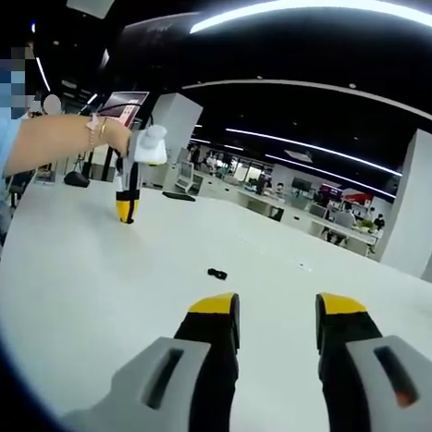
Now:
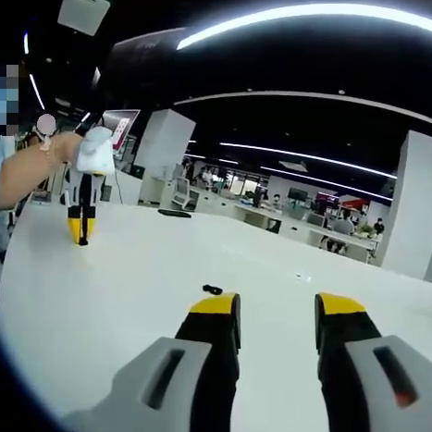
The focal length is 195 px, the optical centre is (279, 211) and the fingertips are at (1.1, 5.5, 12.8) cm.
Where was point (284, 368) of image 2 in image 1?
[283, 362]
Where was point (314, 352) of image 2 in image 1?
[315, 352]
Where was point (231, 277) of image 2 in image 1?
[235, 263]
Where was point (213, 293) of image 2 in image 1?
[217, 277]
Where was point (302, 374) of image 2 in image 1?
[300, 368]
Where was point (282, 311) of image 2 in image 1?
[284, 301]
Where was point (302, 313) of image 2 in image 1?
[304, 304]
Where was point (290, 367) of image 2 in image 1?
[289, 361]
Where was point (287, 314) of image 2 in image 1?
[288, 305]
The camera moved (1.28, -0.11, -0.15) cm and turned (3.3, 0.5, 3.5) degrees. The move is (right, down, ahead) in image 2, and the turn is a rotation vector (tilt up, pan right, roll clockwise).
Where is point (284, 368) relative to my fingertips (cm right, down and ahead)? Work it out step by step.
In image 1: (283, 362)
Lens distortion: too large to triangulate
Depth by eye ≈ 15.5 cm
Right of the camera ≈ 0.6 cm
Down from the camera ≈ 16.5 cm
Offset = (right, down, depth) − fingertips = (0.6, 16.5, 15.5) − (1.1, 5.5, 12.8) = (-0.5, 11.0, 2.7) cm
Is that point where the fingertips would close? no
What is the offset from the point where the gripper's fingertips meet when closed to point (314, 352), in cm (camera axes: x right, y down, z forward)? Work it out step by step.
In image 1: (315, 352)
Lens distortion: too large to triangulate
Depth by eye ≈ 19.1 cm
Right of the camera ≈ 4.4 cm
Down from the camera ≈ 17.4 cm
Offset = (right, down, depth) − fingertips = (4.4, 17.4, 19.1) − (1.1, 5.5, 12.8) = (3.3, 11.9, 6.3) cm
Is that point where the fingertips would close? no
